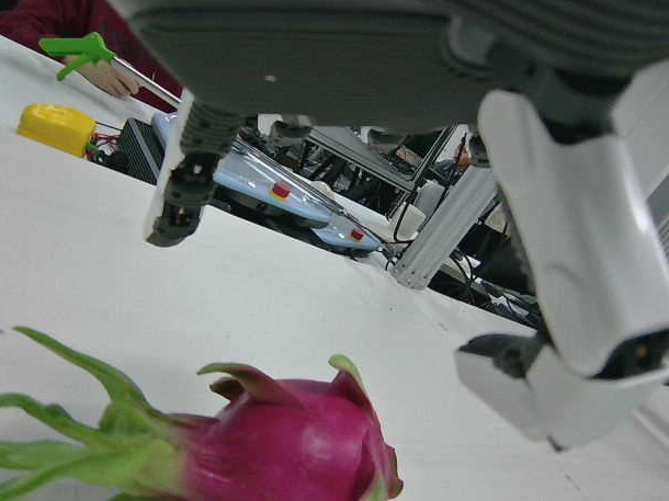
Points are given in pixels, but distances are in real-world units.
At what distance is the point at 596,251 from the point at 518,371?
0.093 ft

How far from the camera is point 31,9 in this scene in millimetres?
1225

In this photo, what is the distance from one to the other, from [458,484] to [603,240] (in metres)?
0.43

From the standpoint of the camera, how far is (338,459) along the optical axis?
0.23 metres

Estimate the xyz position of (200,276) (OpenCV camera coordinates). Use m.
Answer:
(-0.132, 0.026, 0.498)

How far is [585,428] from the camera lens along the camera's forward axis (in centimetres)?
8.8

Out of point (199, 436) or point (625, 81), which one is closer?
point (625, 81)

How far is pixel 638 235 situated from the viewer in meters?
0.08

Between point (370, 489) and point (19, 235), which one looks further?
point (19, 235)

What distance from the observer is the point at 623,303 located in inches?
3.02

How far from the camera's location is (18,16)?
120.2 centimetres

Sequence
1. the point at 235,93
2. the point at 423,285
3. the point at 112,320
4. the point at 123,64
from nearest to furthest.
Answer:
the point at 235,93 → the point at 112,320 → the point at 423,285 → the point at 123,64

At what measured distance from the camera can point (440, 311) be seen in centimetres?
84.6

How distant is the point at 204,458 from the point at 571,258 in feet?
0.60

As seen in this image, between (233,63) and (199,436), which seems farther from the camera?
(199,436)

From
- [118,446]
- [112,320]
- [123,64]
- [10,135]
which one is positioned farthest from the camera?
[123,64]

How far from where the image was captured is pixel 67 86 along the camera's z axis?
1014 millimetres

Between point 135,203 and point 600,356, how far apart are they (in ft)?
1.78

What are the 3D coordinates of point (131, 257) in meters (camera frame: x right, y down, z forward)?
(-0.183, 0.006, 0.458)

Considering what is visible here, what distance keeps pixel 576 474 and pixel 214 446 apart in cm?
54.6

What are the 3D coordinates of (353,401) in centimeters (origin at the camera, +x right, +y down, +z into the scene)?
(1.0, 8.1, 27.3)

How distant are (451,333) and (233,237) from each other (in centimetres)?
37.2

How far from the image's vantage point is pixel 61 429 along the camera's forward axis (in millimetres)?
200
